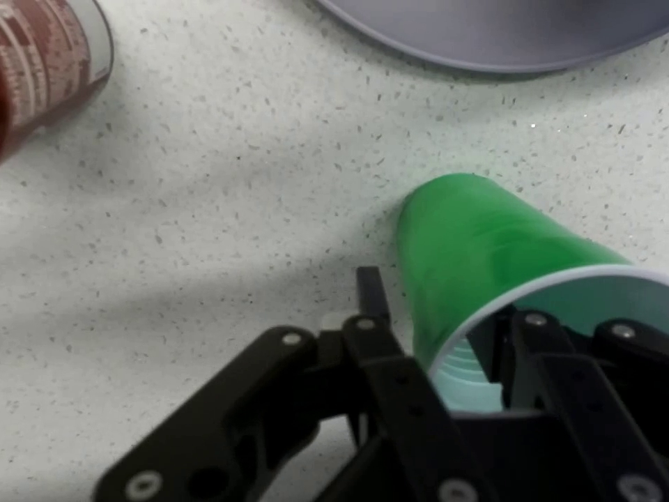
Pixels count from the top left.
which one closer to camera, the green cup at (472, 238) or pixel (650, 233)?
the green cup at (472, 238)
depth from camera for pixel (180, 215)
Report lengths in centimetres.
24.1 cm
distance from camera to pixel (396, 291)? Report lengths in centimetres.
27.3 cm
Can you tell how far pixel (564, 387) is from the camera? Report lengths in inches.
3.6 in
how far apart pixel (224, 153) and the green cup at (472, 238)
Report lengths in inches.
4.6 in
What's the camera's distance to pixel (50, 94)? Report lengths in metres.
0.145 m
